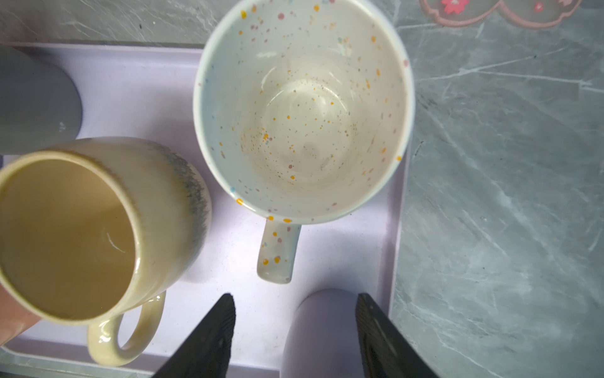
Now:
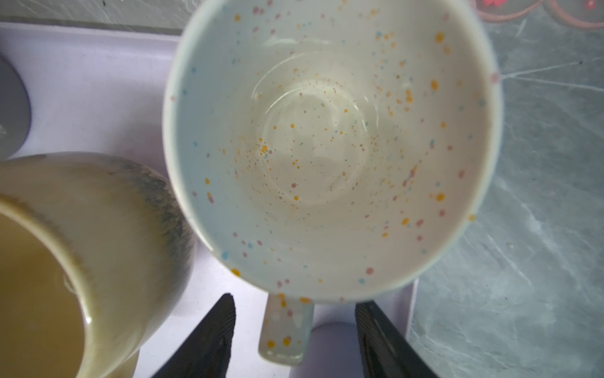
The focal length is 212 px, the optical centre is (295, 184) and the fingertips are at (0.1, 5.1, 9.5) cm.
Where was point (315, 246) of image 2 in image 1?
[301, 198]
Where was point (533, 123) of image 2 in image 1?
[496, 110]
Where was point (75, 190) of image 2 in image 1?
[127, 157]
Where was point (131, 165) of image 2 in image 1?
[162, 146]
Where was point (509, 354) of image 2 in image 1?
[490, 320]
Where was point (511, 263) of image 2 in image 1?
[486, 235]
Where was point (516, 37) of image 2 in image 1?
[476, 38]
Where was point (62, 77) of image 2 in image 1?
[107, 84]
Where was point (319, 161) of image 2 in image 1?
[311, 145]
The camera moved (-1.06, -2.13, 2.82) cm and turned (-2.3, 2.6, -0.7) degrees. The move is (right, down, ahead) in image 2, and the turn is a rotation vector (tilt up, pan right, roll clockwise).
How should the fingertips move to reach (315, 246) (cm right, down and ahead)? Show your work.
Match in image 1: (301, 198)
Lens distortion: small
Corrected for the turn = (301, 198) rotated by (2.3, -2.6, 0.7) degrees = (291, 189)
Parallax in y = 189 - 246 = -57 px
Pixels from centre = 189 - 184 = 5 px
Depth = (focal length * move down - pixels from centre * move ahead) / parallax = (212 * (-2.13) - 5 * 2.82) / (-57) = (-451.56 - 14.1) / (-57) = -465.66 / (-57) = 8.2 cm
Right of the camera ~ 0.8 cm
Down from the camera ~ 2.2 cm
Offset = (right, down, depth) - fingertips = (0.8, 2.2, 8.2) - (0.1, 5.1, 9.5) = (0.7, -2.9, -1.3) cm
Between the fingers? no
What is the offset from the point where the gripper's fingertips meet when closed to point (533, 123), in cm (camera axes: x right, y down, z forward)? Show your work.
Match in image 1: (496, 110)
Lens distortion: small
Corrected for the turn = (496, 110) rotated by (2.3, -2.6, 0.7) degrees = (482, 106)
Parallax in x = 482 - 533 = -51 px
Pixels from centre = 482 - 295 = 187 px
Depth = (focal length * move right - pixels from centre * move ahead) / parallax = (212 * (-1.06) - 187 * 2.82) / (-51) = (-224.72 - 527.34) / (-51) = -752.06 / (-51) = 14.7 cm
Right of the camera ~ 16.6 cm
Down from the camera ~ -3.9 cm
Offset = (right, down, depth) - fingertips = (16.6, -3.9, 14.7) - (0.1, 5.1, 9.5) = (16.5, -9.0, 5.2) cm
Between the fingers? no
